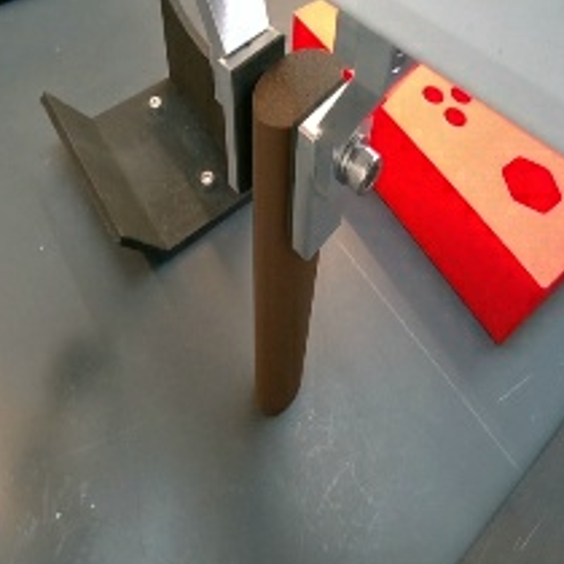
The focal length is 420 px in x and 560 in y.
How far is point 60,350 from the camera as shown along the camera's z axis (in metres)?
0.242

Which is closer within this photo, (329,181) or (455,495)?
(329,181)

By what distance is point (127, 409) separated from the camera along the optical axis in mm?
231

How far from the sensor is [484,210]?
24.6 cm

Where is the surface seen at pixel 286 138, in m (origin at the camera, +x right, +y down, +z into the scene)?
(0.001, -0.032, 0.126)

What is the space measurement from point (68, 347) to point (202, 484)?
0.102 m

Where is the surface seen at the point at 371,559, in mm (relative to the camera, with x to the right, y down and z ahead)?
(45, 104, 210)

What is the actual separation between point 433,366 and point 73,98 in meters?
0.313

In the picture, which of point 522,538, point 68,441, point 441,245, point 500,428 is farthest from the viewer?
point 441,245

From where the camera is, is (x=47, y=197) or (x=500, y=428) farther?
(x=47, y=197)

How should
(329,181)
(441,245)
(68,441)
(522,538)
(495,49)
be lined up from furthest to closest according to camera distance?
(441,245)
(68,441)
(522,538)
(329,181)
(495,49)

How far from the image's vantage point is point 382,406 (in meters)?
0.244

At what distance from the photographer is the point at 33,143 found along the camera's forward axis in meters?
0.310

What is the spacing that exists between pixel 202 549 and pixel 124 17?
0.355m

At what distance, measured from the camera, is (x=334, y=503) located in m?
0.220

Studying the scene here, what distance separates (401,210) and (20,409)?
10.12 inches

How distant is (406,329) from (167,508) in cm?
16.1

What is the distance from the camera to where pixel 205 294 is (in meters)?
0.266

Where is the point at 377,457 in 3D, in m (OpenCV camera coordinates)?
(0.052, 0.072, 0.231)

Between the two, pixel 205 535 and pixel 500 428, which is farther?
pixel 500 428

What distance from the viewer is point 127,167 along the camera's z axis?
0.298 metres

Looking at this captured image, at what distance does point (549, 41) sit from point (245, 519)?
20.0 cm

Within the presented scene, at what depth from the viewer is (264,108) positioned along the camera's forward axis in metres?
0.127
